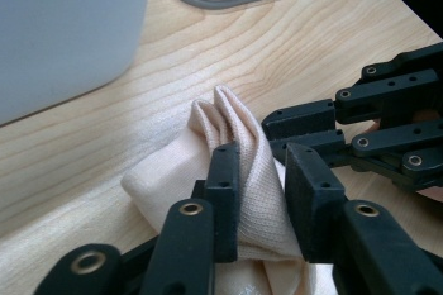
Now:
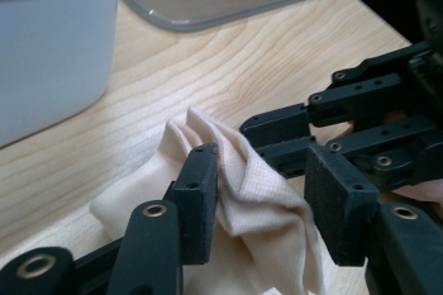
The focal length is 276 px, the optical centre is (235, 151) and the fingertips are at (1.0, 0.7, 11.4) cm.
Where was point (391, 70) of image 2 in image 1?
[428, 65]
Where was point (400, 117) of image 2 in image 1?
[433, 115]
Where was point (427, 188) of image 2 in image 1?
out of view
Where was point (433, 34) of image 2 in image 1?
out of view
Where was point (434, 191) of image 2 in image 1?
out of view
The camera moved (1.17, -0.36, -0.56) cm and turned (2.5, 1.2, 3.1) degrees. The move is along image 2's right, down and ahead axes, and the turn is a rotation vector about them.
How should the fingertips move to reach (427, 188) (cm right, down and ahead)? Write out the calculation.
In image 1: out of view, so can't triangulate
Estimated depth ≈ 13.9 cm
Right of the camera = (x − centre x) × depth / focal length = (427 − 235) × 13.9 / 276 = 9.7 cm
Down from the camera = (y − centre y) × depth / focal length = (188 − 151) × 13.9 / 276 = 1.9 cm
Offset = (right, down, depth) − fingertips = (9.7, 1.9, 13.9) − (1.0, 0.7, 11.4) = (8.7, 1.2, 2.5) cm
Between the fingers? no
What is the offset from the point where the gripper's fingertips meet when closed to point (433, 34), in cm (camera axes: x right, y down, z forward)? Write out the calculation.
In image 1: out of view, so can't triangulate
Estimated depth ≈ 12.2 cm
Right of the camera ≈ 8.9 cm
Down from the camera ≈ -5.2 cm
Offset = (right, down, depth) − fingertips = (8.9, -5.2, 12.2) − (1.0, 0.7, 11.4) = (7.9, -5.9, 0.8) cm
Between the fingers? no
